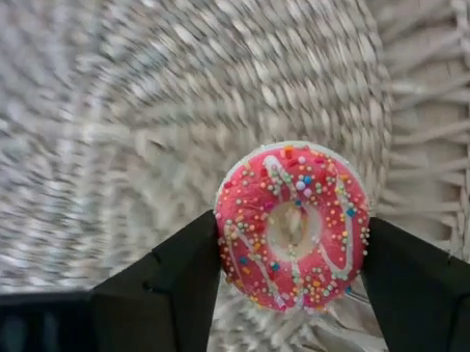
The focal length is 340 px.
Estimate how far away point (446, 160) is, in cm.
13.8
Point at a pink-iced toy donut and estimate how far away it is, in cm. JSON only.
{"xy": [293, 210], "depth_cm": 9.4}
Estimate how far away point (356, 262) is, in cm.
9.2
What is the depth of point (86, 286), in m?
0.141
